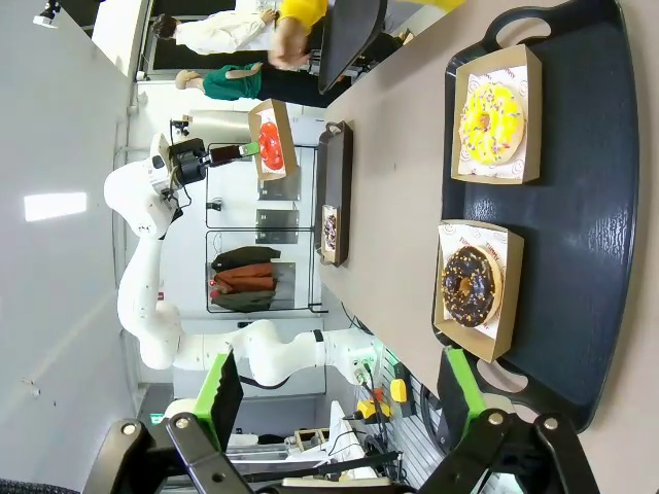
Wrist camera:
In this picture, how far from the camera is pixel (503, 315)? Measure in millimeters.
approx. 362 millimeters

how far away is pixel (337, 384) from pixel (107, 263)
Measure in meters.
approx. 2.916 meters

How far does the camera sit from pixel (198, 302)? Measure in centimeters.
approx. 439.0 centimeters

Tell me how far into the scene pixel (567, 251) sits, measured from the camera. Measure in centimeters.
approx. 30.2 centimeters

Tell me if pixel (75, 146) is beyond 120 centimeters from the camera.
yes

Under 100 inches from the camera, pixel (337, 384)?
no

